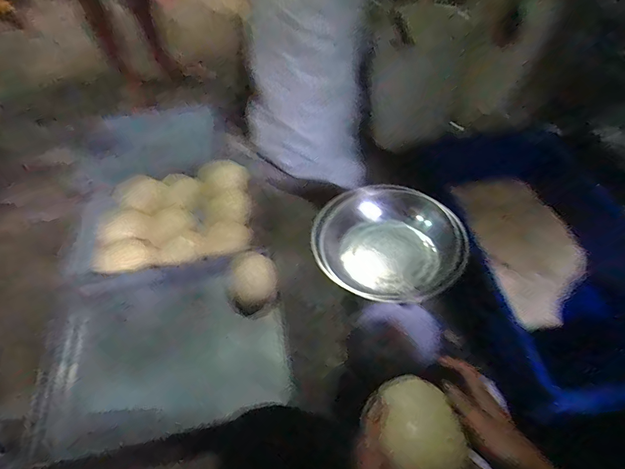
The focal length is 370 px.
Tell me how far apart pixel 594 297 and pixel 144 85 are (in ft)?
5.58

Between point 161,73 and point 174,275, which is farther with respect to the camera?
point 161,73

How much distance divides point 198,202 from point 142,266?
9.91 inches

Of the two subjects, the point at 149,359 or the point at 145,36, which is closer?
the point at 149,359

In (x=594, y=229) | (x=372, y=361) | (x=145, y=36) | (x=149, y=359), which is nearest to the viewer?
(x=372, y=361)

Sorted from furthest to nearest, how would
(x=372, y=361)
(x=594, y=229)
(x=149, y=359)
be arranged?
(x=594, y=229)
(x=149, y=359)
(x=372, y=361)

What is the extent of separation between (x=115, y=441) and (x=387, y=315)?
0.59m

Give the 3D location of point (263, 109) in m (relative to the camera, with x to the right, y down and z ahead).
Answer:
(-0.143, -0.364, 1.091)

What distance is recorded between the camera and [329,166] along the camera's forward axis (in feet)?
3.81

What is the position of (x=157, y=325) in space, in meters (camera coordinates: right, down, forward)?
(-0.365, 0.215, 0.884)

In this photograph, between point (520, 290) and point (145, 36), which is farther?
point (145, 36)

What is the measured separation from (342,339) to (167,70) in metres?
1.32

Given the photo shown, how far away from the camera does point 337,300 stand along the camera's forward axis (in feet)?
2.59

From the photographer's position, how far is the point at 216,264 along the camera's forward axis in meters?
0.96

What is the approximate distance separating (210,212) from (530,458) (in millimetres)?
903

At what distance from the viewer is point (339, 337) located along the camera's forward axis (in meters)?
0.78

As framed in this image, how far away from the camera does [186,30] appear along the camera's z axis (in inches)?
57.07

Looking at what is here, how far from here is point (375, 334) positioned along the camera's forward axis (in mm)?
742

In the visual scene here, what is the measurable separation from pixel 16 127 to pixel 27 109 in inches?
3.02

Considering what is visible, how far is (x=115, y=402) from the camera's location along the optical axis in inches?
30.96

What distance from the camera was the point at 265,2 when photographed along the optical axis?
907 millimetres

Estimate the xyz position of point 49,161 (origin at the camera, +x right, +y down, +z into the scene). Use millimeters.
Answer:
(-960, -265, 1368)

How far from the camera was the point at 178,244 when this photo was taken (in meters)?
1.02
